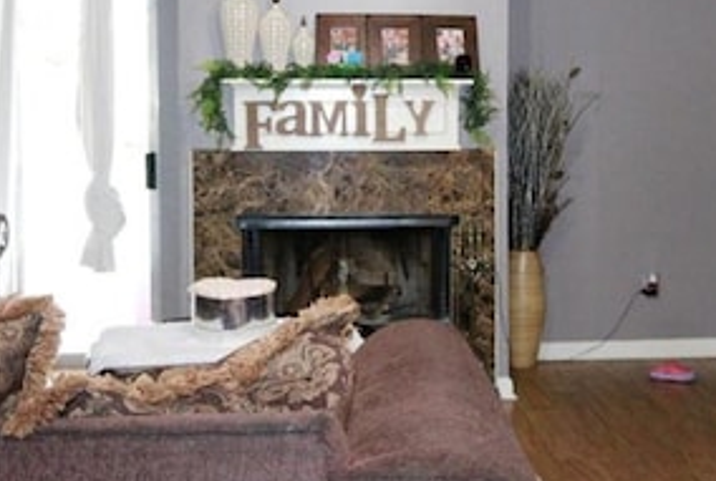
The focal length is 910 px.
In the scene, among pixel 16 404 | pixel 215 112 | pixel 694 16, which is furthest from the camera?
pixel 694 16

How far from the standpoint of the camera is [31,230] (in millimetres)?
4432

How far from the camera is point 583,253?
4.60 meters

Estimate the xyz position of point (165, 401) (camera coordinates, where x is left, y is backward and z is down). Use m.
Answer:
(0.29, -1.42, 0.24)

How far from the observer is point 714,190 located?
4.60 metres

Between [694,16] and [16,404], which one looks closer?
[16,404]

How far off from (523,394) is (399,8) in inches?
70.6

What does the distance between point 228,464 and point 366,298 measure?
2.83 metres

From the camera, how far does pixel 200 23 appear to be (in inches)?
153

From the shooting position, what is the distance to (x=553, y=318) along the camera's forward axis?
463 cm

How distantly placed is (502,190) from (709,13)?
1.53 meters

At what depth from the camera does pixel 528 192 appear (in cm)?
434

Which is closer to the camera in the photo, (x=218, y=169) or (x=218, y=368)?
(x=218, y=368)

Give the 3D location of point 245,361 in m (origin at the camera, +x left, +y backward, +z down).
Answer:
(0.18, -1.48, 0.19)

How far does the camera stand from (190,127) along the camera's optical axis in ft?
13.0

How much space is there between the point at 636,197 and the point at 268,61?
2.04 m

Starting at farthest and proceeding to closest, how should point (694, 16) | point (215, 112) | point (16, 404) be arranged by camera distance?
point (694, 16)
point (215, 112)
point (16, 404)

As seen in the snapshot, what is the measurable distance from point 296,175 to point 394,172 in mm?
426

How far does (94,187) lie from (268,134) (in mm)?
1017

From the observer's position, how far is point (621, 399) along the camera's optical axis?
400cm

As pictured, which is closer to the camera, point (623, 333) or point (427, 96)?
point (427, 96)

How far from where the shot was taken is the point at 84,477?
52.5 inches

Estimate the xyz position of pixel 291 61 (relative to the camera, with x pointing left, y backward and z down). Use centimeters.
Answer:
(28, -379, -76)
